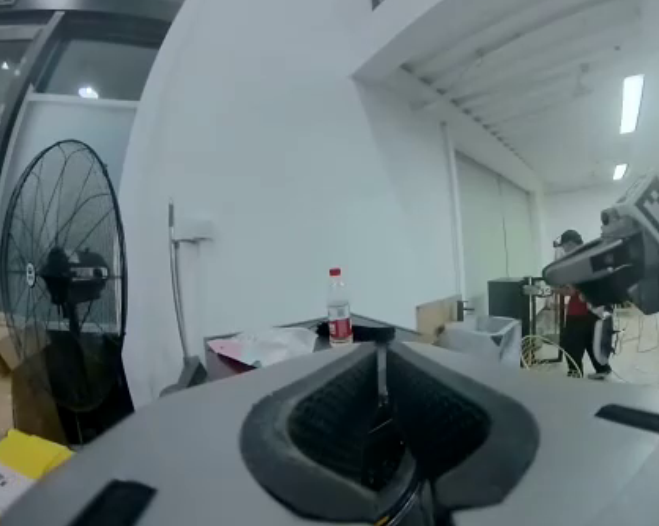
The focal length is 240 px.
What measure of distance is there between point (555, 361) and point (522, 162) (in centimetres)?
304.0

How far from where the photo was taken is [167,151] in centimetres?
89.5

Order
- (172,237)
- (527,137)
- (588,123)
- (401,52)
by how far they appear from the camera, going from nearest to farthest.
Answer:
1. (172,237)
2. (401,52)
3. (588,123)
4. (527,137)

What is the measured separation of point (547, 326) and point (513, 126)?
297.6 cm

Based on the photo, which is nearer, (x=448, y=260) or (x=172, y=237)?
(x=172, y=237)

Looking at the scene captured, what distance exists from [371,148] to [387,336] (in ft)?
3.987

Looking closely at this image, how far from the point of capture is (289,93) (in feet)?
3.716

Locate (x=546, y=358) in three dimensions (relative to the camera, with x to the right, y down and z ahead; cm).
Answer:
(232.6, 118.7, 193.4)

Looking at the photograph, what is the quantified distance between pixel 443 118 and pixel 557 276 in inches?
89.60

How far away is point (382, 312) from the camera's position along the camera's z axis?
149.4 cm

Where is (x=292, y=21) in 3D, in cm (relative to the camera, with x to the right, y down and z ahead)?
(-32.7, -150.9, 108.4)

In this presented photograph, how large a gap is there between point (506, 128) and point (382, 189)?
210.8cm

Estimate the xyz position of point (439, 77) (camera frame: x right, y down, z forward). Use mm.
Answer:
(864, -1559, 1484)

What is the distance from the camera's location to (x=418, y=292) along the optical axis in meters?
1.668

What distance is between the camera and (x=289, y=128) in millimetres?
1152

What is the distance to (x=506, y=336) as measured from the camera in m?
1.300

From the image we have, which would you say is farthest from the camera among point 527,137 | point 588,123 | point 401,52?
point 527,137

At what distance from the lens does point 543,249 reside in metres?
3.474

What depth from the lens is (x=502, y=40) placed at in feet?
3.021

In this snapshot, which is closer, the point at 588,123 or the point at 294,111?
the point at 294,111

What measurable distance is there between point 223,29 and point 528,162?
4.360 metres

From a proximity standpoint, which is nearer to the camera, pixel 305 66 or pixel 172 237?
pixel 172 237

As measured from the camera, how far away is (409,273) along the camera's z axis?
5.293 feet
